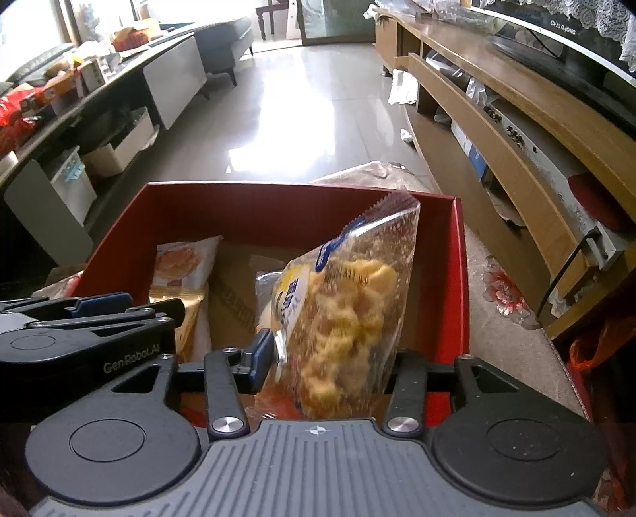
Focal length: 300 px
### Can you estimate how far the surface at (412,167) is from the surface at (134,63)? Reply in plain English.
The vector from the surface at (134,63) to the surface at (412,167) has a length of 98.4 centimetres.

### Can you estimate how far the surface at (413,111) is from the surface at (543,354)? Reply in plain English.
The vector from the surface at (543,354) to the surface at (413,111) has a length of 75.0 centimetres.

### Can you estimate how far the surface at (482,117) is from the surface at (390,67)? Reply in plain English.
The vector from the surface at (390,67) to the surface at (482,117) has a length of 93.2 centimetres.

### distance camera the surface at (482,117)
Reply in plain English.
The surface at (482,117) sits 33.9 centimetres from the camera.

